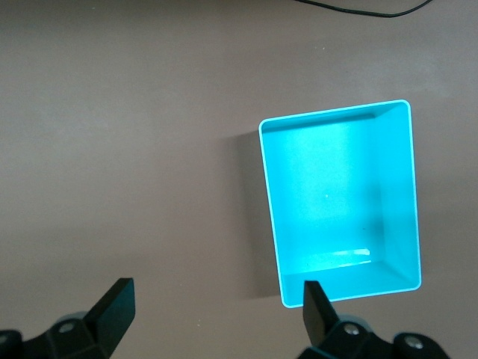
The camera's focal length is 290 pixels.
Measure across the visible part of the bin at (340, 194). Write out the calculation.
Actual size ≈ 26.1 cm
Opposite edges: (270, 214), (416, 194)
Size in pixels = √((416 - 270)² + (214 - 194)²) = 147 px
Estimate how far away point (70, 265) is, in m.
0.59
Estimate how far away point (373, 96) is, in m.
0.56
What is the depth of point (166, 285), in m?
0.60
